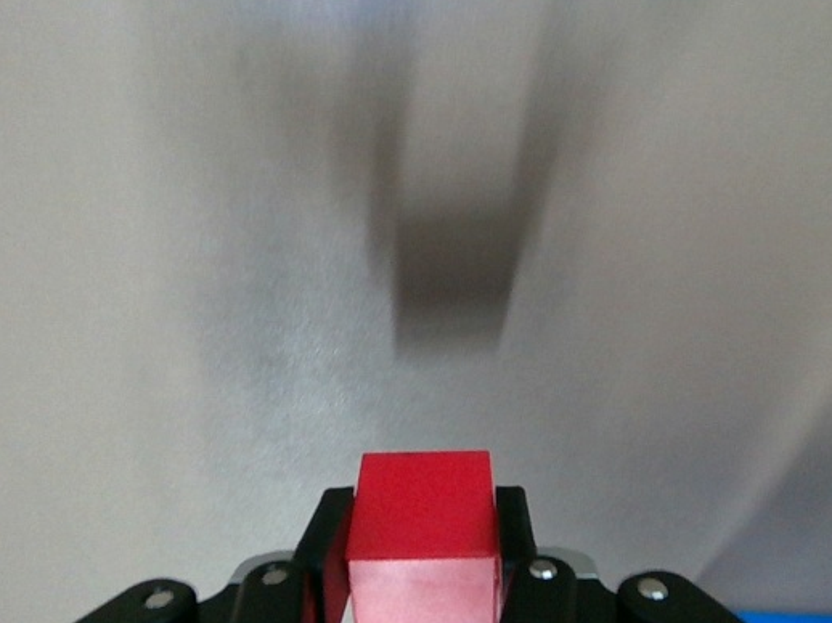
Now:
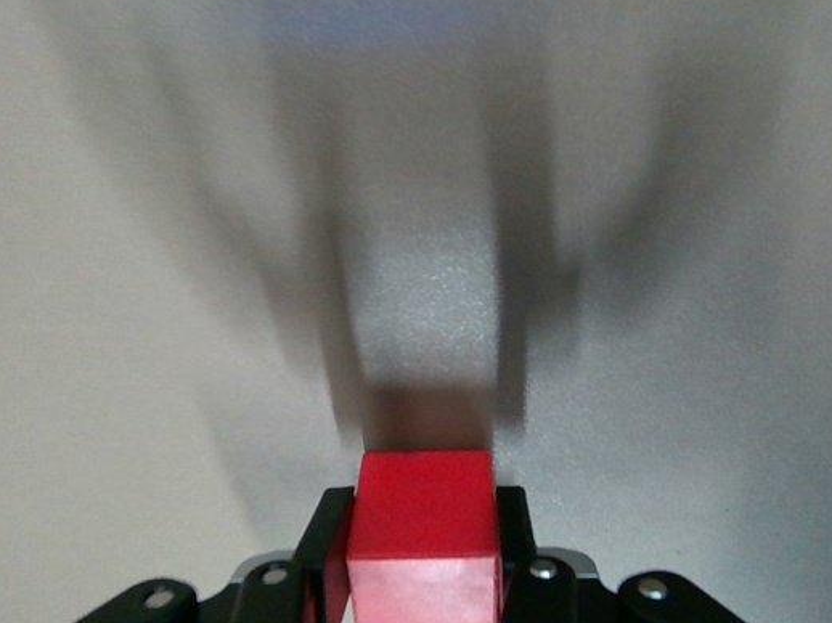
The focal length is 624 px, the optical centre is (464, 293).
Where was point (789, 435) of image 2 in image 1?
out of view
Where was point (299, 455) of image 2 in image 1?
out of view
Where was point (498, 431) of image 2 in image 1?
out of view
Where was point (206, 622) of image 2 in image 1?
on the gripper
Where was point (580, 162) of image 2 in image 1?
hidden
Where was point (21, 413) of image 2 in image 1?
out of view
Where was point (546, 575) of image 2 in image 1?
on the gripper
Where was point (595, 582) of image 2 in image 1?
on the gripper
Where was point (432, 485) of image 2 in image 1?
moved
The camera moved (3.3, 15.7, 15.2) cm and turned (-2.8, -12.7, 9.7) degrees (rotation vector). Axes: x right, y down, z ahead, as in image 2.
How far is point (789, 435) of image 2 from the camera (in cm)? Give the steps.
In image 1: out of view, so can't triangulate
Estimated depth ≈ 17.2 cm
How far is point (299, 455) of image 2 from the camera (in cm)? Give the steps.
In image 1: out of view, so can't triangulate
Estimated depth ≈ 17.5 cm
